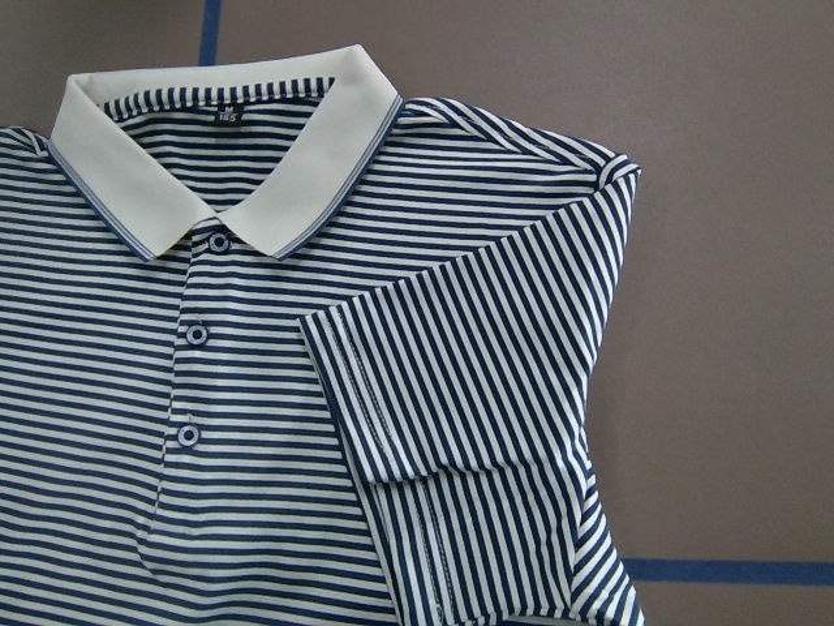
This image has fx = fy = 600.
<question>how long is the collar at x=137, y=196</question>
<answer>In the real world, the longest dimension of the collar at x=137, y=196 is about 16.7 centimetres.</answer>
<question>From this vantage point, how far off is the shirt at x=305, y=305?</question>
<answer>The estimated depth of the shirt at x=305, y=305 from the camera is 30.7 centimetres.</answer>
